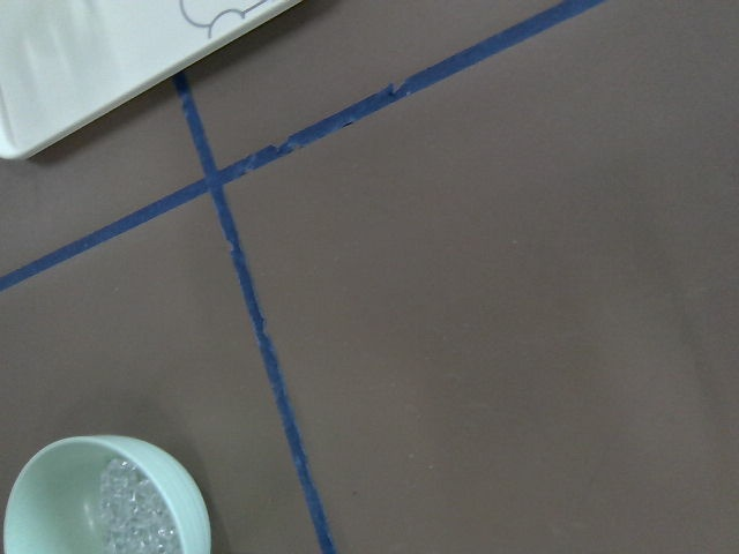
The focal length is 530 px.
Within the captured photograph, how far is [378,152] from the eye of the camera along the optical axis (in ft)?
1.034

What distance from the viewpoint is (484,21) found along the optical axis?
0.971 ft

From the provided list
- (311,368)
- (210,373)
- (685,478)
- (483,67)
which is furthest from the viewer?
(210,373)

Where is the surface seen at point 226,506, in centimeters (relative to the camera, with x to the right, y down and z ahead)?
(-9.3, 15.0, 34.6)

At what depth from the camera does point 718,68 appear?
0.853 feet

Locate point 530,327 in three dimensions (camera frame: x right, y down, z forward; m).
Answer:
(0.086, 0.028, 0.288)

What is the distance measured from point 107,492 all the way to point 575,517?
0.976 ft

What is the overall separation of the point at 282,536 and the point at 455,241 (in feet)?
0.694

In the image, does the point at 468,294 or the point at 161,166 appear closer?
the point at 468,294

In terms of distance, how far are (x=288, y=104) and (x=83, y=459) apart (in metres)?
0.263

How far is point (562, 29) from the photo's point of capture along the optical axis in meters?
0.283

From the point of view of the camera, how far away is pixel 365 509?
31.6 cm

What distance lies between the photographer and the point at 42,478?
33.6cm

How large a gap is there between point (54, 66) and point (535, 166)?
35.2 centimetres

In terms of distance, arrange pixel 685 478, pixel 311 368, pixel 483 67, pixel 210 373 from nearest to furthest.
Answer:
pixel 685 478, pixel 483 67, pixel 311 368, pixel 210 373

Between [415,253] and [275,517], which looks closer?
[415,253]

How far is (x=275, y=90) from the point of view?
0.337 meters

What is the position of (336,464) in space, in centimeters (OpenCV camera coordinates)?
(-2.1, 11.4, 32.2)

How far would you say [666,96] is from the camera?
267 mm

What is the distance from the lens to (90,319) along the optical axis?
38.3 cm

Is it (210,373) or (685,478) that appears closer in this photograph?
(685,478)

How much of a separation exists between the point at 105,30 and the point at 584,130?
0.331 m

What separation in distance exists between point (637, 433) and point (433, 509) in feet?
0.386
